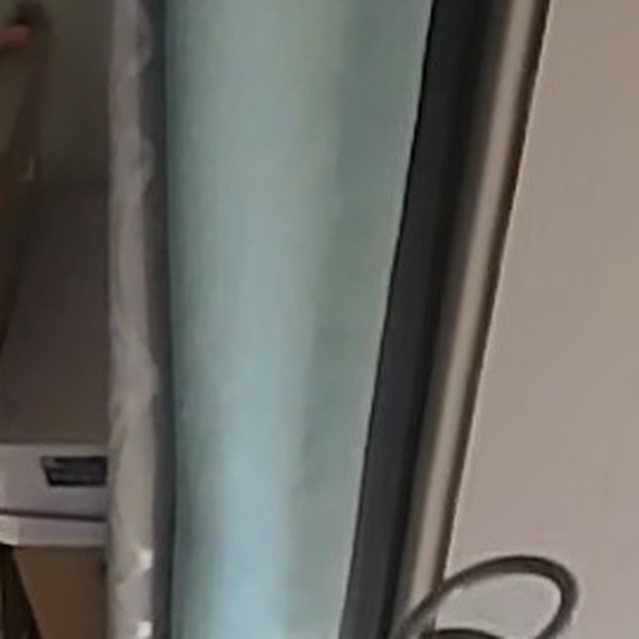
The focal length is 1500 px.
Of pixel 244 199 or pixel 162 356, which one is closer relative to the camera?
pixel 244 199

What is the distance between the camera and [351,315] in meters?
0.749

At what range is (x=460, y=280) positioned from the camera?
0.687 meters

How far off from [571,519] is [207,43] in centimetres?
30.2

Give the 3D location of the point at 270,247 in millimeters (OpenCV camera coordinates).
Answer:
(-23, -35, 721)

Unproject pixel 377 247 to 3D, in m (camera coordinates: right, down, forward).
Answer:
(0.028, -0.035, 0.721)

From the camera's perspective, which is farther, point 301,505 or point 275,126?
point 301,505

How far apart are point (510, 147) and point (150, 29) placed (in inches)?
6.80

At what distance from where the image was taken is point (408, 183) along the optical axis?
2.234 feet

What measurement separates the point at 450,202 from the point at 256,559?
27.3 centimetres

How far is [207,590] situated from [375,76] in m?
0.347

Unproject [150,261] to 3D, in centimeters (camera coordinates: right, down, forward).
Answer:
(-8.6, -2.9, 76.4)

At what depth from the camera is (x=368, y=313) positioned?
2.444ft

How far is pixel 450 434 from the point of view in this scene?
2.455ft

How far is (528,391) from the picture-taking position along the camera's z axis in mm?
717

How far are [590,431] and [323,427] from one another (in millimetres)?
140

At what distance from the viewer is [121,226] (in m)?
0.756

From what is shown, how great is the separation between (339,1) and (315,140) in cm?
7.5

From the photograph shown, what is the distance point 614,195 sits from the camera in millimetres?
639

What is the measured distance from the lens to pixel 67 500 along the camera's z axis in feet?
3.777
